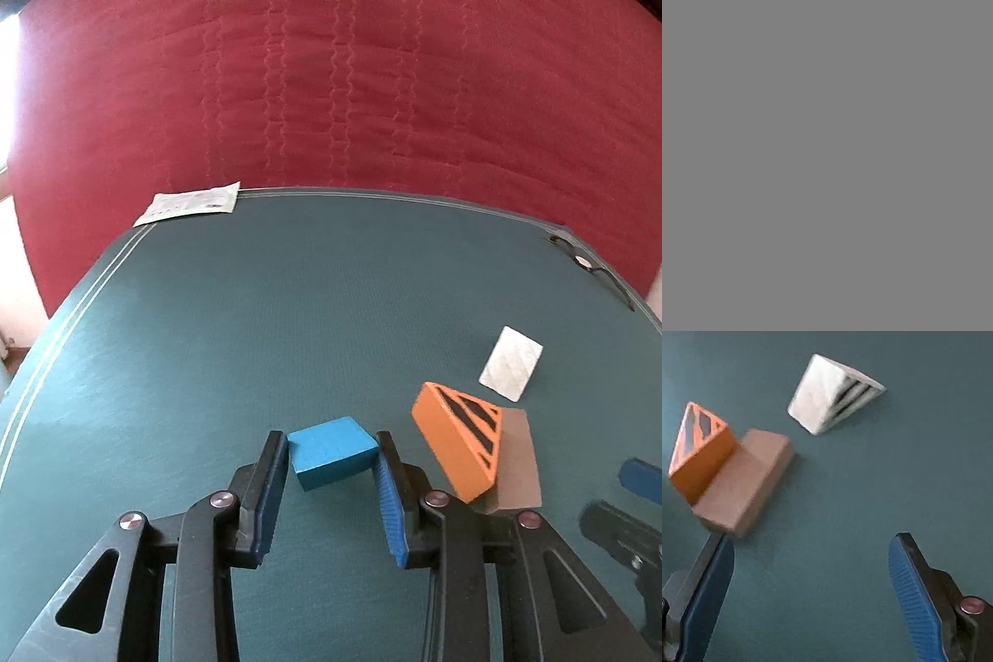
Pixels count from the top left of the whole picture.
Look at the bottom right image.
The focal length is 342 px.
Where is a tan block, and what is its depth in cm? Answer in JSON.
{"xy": [747, 484], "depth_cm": 16.2}
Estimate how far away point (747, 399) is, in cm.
23.1
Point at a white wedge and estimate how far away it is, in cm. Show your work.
Pixel: (833, 396)
Opposite edges: (816, 436), (851, 367)
Apparent size = sqrt((851 - 816)^2 + (436 - 367)^2) = 77 px
Real size ≈ 4.3 cm
Distance = focal length * real size / apparent size = 342 * 4.3 / 77 = 19.1 cm
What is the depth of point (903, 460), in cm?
17.0
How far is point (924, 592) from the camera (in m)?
0.080
